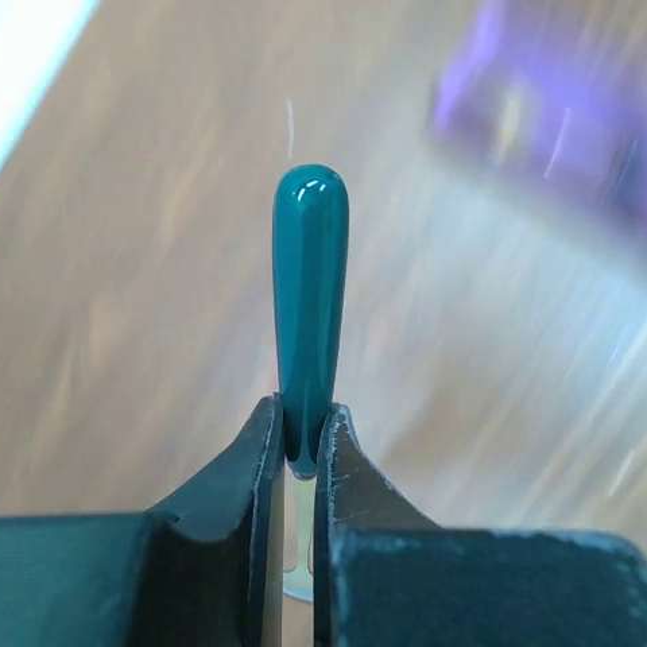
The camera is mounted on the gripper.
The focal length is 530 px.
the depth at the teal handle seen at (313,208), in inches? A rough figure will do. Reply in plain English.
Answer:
Seen from the camera, the teal handle seen at (313,208) lies at a depth of 4 inches.
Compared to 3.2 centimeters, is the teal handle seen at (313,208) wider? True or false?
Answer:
false
